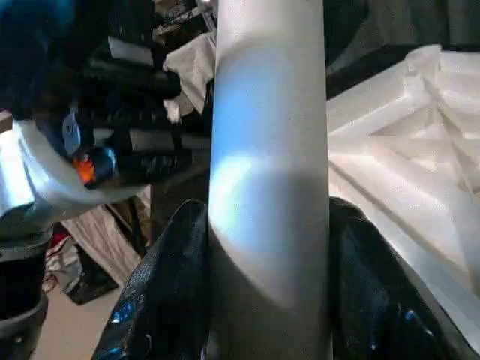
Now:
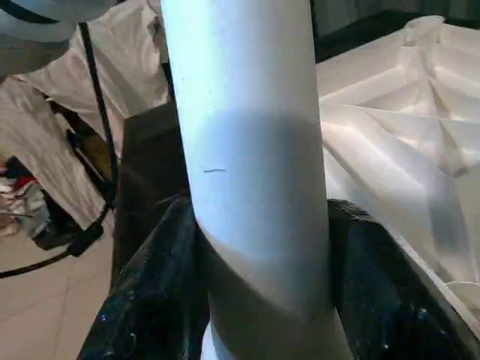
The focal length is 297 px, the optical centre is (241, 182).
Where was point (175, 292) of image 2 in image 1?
on the gripper
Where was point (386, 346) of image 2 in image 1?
on the gripper
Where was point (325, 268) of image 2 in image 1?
on the gripper
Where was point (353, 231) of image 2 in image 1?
on the gripper
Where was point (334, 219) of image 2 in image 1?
on the gripper
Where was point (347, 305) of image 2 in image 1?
on the gripper
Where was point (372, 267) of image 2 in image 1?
on the gripper
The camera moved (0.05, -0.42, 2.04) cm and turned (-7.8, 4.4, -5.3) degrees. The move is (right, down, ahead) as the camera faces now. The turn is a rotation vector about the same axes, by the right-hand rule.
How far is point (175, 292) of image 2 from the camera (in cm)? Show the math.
In image 1: it moves with the camera, so can't triangulate
Estimated depth ≈ 6.3 cm
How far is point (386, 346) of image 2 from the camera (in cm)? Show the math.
In image 1: it moves with the camera, so can't triangulate
Estimated depth ≈ 6.2 cm
